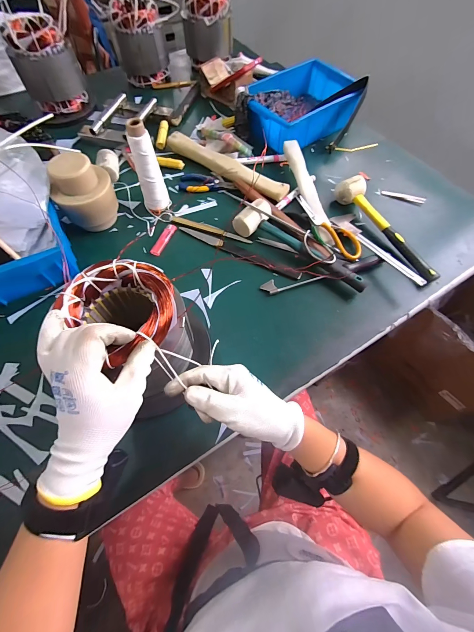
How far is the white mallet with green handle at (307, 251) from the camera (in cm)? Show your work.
Endpoints: (234, 198), (363, 290)
True span: about 31.1 cm
Span in pixels = sqrt((363 - 234)^2 + (290 - 198)^2) = 158 px
Focal length: about 270 px
Distance = focal length * true span / span in pixels = 270 * 31.1 / 158 = 53.1 cm
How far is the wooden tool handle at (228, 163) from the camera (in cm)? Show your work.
Endpoints: (167, 139), (285, 195)
True span: about 31.0 cm
Span in pixels = sqrt((285 - 167)^2 + (195 - 139)^2) = 131 px
Distance = focal length * true span / span in pixels = 270 * 31.0 / 131 = 63.9 cm
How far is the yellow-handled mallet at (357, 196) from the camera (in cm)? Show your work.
Endpoints: (342, 181), (438, 277)
True span: about 27.9 cm
Span in pixels = sqrt((438 - 342)^2 + (277 - 181)^2) = 136 px
Distance = focal length * true span / span in pixels = 270 * 27.9 / 136 = 55.4 cm
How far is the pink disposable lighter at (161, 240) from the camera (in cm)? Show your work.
Endpoints: (174, 225), (153, 255)
True span: about 7.6 cm
Span in pixels = sqrt((174 - 153)^2 + (255 - 225)^2) = 37 px
Distance = focal length * true span / span in pixels = 270 * 7.6 / 37 = 55.5 cm
